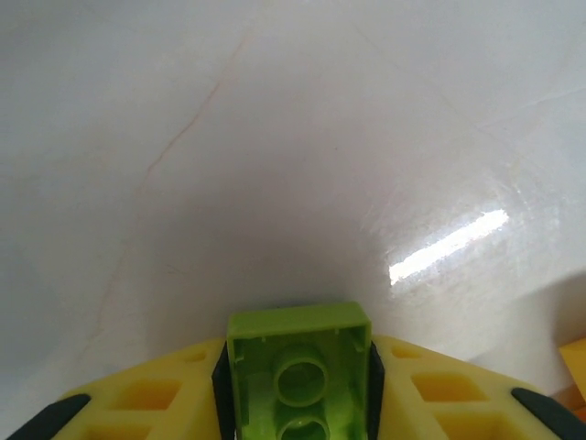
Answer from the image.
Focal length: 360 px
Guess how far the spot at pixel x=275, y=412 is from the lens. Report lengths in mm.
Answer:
Depth: 82 mm.
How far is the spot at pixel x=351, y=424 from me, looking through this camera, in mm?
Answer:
Approximately 85 mm.
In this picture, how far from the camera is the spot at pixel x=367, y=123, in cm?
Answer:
Maybe 8.1 cm.
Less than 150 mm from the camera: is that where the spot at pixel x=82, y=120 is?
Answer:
yes
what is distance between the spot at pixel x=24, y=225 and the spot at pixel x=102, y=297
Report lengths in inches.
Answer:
0.9 in
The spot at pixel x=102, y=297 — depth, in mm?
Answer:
Around 83 mm.
